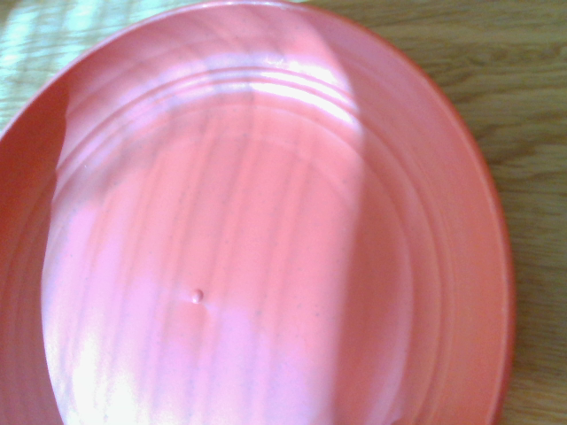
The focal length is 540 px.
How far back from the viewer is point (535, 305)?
0.158 meters

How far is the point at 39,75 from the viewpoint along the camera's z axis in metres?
0.250

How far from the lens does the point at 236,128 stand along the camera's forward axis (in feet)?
0.648

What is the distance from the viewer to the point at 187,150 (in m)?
0.203

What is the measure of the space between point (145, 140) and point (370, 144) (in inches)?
3.53

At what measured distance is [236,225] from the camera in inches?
7.41

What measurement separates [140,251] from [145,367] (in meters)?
0.041

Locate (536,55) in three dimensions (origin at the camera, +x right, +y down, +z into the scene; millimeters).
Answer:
(81, -49, 175)

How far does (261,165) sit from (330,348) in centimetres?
6.7

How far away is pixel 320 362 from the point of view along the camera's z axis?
166 millimetres

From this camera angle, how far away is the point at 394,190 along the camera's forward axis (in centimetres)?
17.1

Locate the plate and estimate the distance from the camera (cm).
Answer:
(258, 240), 18.4 cm

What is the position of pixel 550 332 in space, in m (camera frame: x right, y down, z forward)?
(0.076, 0.036, 0.155)

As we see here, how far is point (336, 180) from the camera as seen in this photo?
0.179m

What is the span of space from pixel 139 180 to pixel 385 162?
9.5 centimetres
